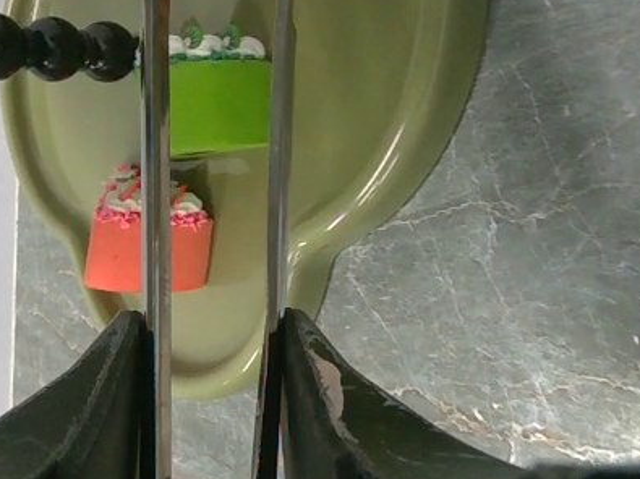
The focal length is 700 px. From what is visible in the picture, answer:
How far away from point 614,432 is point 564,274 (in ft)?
0.13

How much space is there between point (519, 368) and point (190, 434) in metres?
0.17

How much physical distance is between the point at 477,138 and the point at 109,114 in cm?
18.2

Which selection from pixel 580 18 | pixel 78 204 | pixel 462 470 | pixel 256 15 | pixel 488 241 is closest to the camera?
pixel 462 470

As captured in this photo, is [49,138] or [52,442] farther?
[49,138]

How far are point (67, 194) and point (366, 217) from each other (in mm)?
194

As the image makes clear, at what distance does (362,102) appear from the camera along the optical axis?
0.21 meters

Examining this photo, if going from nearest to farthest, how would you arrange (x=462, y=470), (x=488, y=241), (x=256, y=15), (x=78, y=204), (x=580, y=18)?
(x=462, y=470), (x=580, y=18), (x=488, y=241), (x=256, y=15), (x=78, y=204)

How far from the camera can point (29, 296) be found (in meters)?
0.41

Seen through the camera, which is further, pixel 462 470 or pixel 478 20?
pixel 478 20

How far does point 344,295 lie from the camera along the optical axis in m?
0.24

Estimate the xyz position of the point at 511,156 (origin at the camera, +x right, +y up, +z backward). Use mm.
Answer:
(50, 22, -194)

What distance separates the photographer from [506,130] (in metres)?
0.20

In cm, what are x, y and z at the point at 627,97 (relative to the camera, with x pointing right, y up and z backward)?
(7.0, 3.3, -17.4)

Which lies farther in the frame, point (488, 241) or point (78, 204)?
point (78, 204)

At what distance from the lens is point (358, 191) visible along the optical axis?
213mm

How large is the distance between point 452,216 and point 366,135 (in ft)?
0.11

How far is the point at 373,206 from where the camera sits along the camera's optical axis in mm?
215

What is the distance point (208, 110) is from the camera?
222mm

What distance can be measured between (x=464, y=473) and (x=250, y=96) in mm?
175

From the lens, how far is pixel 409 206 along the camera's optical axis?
0.22 meters

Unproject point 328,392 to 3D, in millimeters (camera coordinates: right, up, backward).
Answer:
(1, -21, -98)

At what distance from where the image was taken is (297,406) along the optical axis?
0.330 feet
